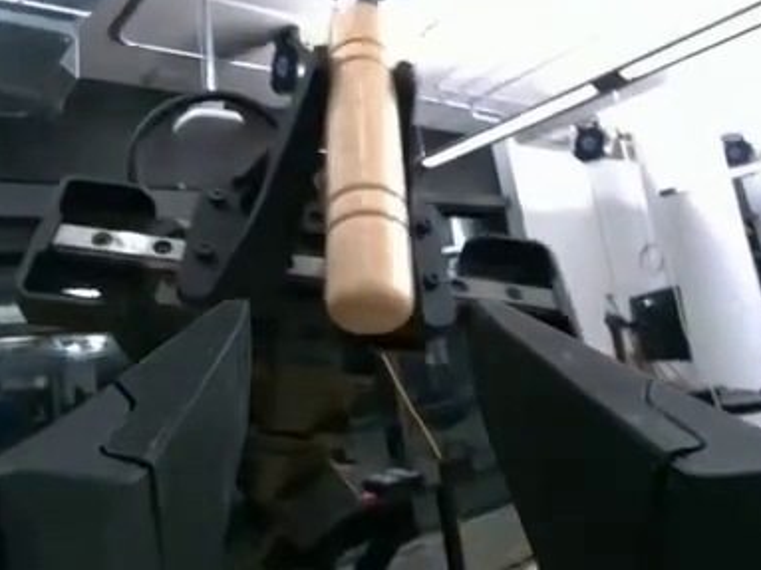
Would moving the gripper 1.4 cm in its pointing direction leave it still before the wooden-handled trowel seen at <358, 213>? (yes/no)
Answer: yes
